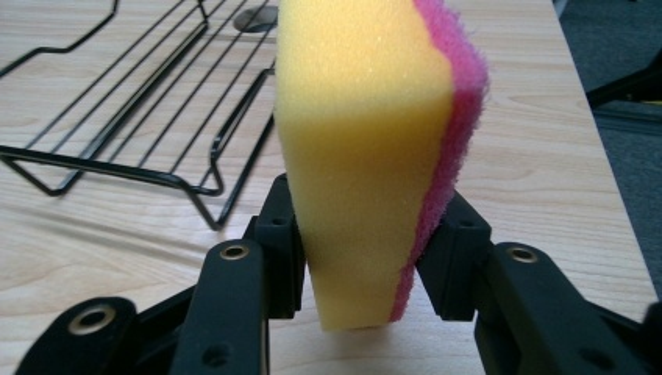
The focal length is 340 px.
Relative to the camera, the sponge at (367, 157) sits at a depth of 4.9 centimeters.
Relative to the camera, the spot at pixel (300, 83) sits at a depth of 4.4 centimeters.
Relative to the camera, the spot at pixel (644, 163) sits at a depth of 97.1 centimeters.
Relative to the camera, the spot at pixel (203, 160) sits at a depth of 20.9 centimeters.
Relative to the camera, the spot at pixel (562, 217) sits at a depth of 16.5 centimeters.
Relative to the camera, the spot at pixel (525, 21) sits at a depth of 27.3 centimeters.
